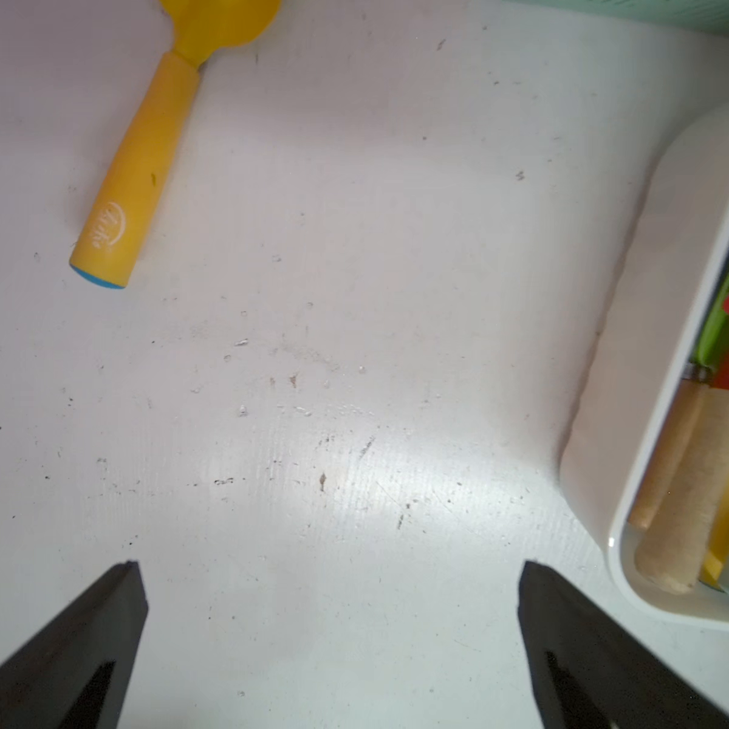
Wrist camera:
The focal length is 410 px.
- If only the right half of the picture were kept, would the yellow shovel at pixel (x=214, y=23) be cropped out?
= yes
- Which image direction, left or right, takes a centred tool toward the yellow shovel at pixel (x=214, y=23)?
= left
